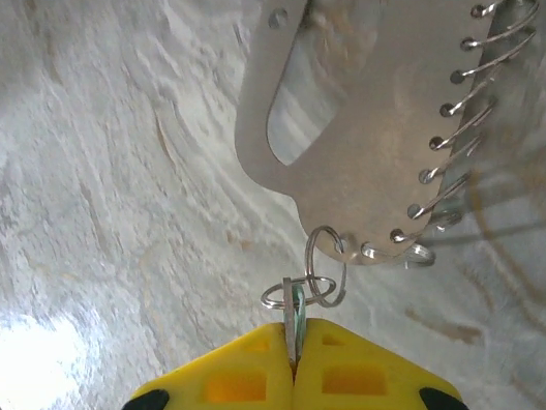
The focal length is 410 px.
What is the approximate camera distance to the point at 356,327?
139 millimetres

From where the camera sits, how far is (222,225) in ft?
0.548

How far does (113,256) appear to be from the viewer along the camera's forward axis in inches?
7.80

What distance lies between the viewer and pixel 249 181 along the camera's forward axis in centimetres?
16.1

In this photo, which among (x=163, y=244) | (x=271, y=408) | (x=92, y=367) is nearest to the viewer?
(x=271, y=408)

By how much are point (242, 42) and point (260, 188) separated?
61 mm

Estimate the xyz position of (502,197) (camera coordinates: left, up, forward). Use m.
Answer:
(-0.069, 0.002, 0.118)

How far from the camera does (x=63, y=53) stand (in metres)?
0.221

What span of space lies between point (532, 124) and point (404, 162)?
0.038m

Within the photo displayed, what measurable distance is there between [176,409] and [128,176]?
15.0 cm

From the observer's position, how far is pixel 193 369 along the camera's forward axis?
2.86 inches

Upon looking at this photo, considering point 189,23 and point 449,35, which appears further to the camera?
point 189,23

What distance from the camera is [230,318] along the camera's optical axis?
0.165 m

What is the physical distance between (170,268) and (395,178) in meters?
0.105

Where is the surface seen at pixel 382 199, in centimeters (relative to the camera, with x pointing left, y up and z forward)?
(-3.6, 0.2, 13.2)

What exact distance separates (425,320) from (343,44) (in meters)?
0.099

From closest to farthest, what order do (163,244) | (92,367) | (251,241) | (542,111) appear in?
(542,111), (251,241), (163,244), (92,367)

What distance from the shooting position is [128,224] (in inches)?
7.62

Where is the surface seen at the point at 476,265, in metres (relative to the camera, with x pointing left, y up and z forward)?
(-0.062, -0.018, 0.121)

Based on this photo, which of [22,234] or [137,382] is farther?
[22,234]

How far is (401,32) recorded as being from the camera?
0.132 metres

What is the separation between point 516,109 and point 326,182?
0.063 metres

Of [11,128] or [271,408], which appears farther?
[11,128]
